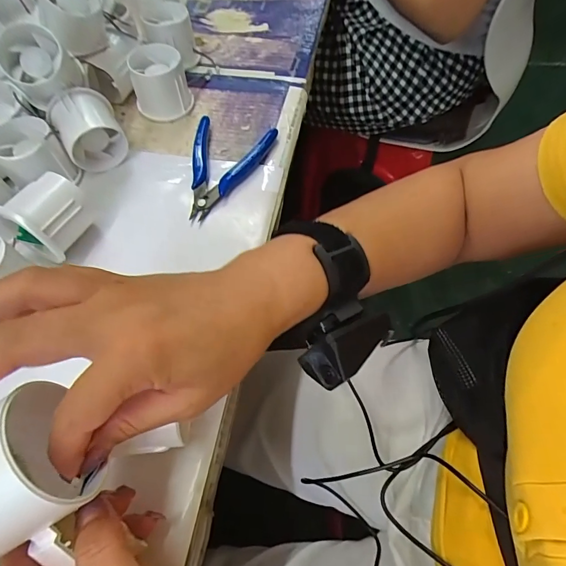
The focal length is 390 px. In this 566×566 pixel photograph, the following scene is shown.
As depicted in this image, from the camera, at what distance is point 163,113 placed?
1.335 ft

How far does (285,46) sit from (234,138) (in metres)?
0.168

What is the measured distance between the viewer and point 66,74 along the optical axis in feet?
1.106

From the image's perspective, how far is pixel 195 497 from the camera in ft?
0.785

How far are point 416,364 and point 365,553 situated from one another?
194 mm

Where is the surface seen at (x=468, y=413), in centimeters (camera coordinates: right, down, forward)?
(15.7, 11.1, 33.1)

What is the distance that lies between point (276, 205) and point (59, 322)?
223mm

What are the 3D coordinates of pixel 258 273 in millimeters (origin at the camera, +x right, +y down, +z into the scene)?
(-13, -5, 212)

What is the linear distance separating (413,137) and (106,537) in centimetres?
76.4

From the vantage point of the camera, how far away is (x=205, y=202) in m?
0.342

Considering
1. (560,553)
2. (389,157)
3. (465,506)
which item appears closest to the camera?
(560,553)

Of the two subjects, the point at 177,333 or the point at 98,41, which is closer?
the point at 177,333

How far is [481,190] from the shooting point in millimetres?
269

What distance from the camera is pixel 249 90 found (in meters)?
0.423

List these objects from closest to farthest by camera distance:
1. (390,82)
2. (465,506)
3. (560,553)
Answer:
(560,553), (465,506), (390,82)

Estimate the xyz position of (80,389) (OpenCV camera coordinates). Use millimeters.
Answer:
(-84, 45, 163)

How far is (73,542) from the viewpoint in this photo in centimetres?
17.8

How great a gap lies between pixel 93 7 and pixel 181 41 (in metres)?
0.101

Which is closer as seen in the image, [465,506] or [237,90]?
[465,506]

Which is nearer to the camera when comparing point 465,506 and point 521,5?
point 465,506

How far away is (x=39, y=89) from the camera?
33.6cm

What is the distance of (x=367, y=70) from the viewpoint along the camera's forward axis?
0.645 meters

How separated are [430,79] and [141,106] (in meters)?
0.484
